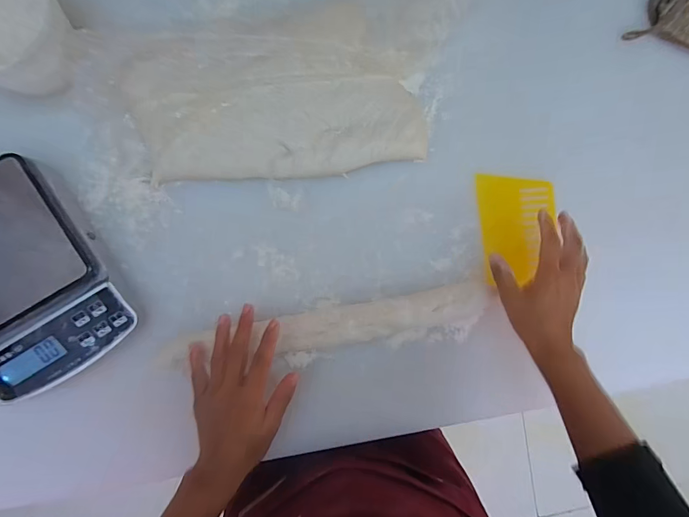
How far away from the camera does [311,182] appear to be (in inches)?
17.34

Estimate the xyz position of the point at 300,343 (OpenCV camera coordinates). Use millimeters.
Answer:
(-49, 96, 419)

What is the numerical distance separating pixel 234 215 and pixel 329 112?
0.543 feet

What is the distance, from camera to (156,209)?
43.1 centimetres

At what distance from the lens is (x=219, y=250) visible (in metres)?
0.436

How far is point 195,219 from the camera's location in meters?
0.437

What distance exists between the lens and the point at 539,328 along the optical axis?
14.40 inches

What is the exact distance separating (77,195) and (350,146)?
31.6 cm

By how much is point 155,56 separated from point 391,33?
0.865 feet

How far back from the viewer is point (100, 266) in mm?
392

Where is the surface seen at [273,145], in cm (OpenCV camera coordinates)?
(-8.0, -12.9, 41.9)

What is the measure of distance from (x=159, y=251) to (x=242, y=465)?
0.249 metres

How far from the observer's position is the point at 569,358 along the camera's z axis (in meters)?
0.350

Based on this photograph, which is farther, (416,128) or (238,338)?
(416,128)

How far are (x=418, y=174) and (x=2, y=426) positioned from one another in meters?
1.014

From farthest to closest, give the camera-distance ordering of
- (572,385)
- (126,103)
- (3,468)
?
(3,468) → (126,103) → (572,385)

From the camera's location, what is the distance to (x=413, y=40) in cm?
42.9

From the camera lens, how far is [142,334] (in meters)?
1.103

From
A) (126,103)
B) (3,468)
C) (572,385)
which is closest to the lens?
(572,385)

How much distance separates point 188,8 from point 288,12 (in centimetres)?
12.2

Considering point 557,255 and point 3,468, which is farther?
point 3,468

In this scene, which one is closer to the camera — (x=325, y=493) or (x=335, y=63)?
(x=325, y=493)

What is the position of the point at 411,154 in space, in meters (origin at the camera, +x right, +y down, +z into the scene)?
(0.082, -0.126, 0.440)
